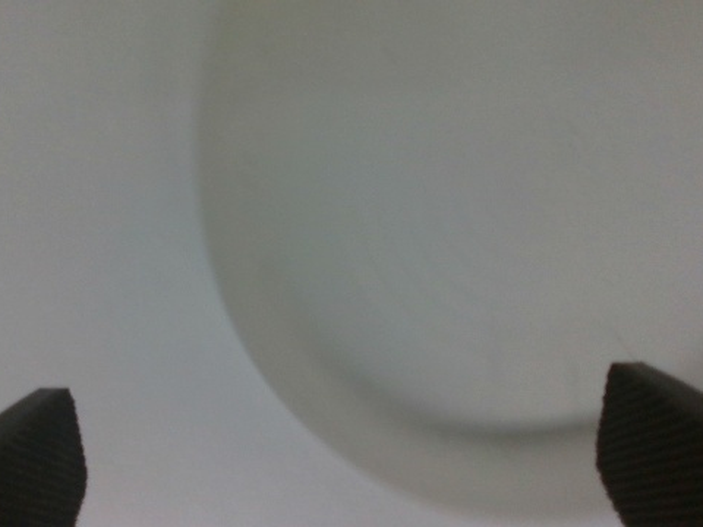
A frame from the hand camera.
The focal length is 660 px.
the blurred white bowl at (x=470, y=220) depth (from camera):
19.5 cm
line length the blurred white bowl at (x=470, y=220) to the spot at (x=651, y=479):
10.2 cm
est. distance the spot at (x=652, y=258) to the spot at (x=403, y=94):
8.8 cm
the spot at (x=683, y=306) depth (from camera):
20.5 cm
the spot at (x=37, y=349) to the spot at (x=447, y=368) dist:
12.4 cm
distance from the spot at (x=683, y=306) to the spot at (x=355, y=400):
10.2 cm
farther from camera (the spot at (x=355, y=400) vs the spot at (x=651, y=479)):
the spot at (x=355, y=400)
